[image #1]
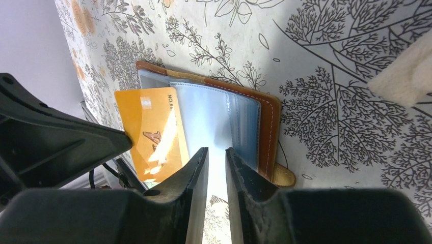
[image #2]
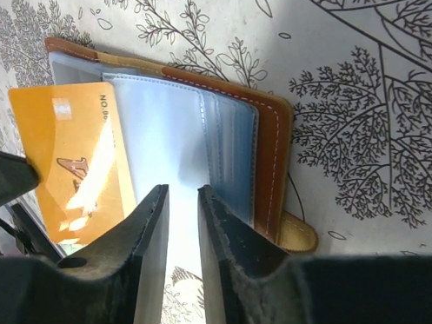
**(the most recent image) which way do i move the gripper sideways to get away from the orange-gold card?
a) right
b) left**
a) right

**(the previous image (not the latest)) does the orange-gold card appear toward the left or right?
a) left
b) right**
a) left

